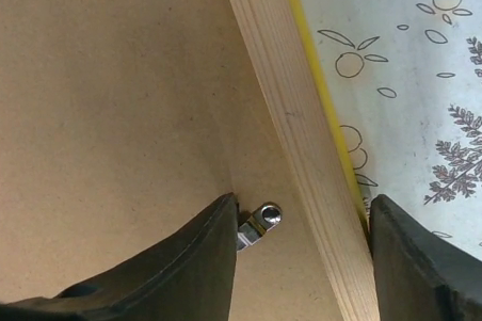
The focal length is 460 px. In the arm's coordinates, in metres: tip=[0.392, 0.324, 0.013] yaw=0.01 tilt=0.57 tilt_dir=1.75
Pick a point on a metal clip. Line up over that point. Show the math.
Metal clip: at (266, 218)
Spot straight below the gripper: (303, 205)
Offset right in the picture ≈ -0.013 m
Offset up in the picture ≈ -0.006 m
Picture right, in the arm's axes = (cos(yaw), sin(yaw)) = (cos(0.01), sin(0.01)) = (1.000, 0.010)
Picture up, in the arm's axes = (-sin(yaw), cos(yaw)) = (-0.010, 1.000)
Move = offset right · picture right + offset up · picture up = -0.013 · (1.000, 0.010) + (-0.006) · (-0.010, 1.000) = (-0.013, -0.006) m
New position = tip + move = (0.392, 0.324) + (-0.013, -0.006) = (0.379, 0.318) m
Length of the move = √((-0.013)² + (-0.006)²) = 0.014 m
Lined up already (within 0.02 m)? 0.014 < 0.02, so yes
